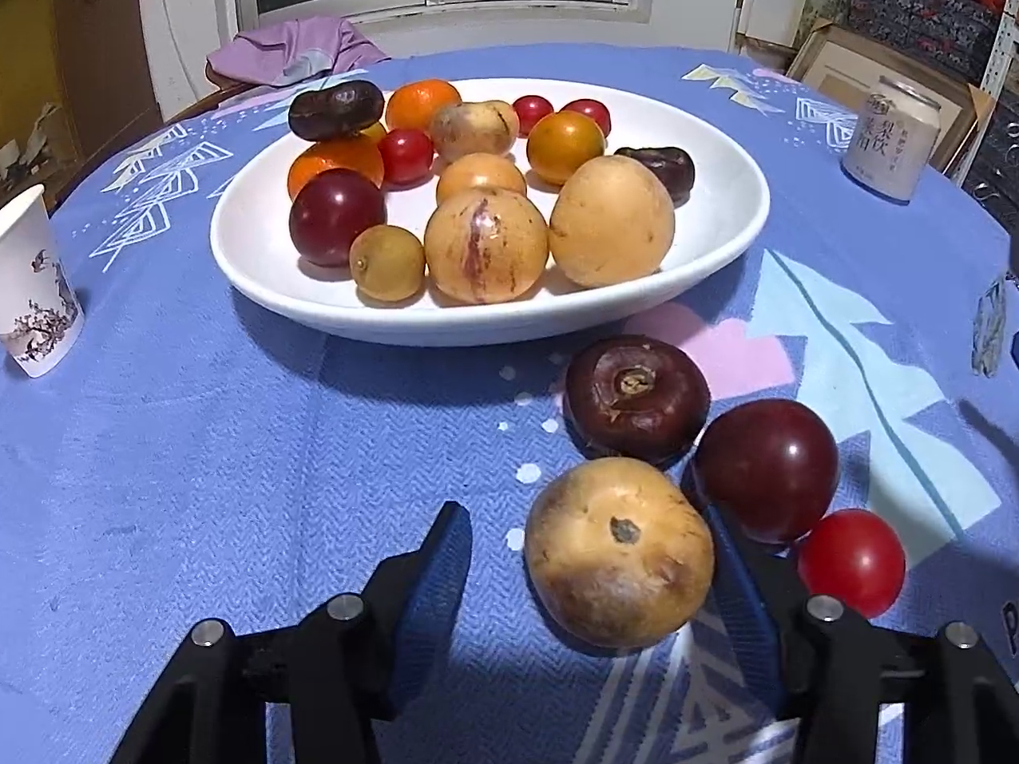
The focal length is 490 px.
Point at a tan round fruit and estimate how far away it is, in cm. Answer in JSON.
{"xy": [620, 555], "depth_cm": 9.6}
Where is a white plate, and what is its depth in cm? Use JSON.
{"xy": [731, 202], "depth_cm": 20.9}
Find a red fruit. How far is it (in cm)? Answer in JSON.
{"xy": [850, 558], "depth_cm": 10.2}
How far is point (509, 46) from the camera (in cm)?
44.9
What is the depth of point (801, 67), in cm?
117.1
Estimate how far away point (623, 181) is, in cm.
14.6
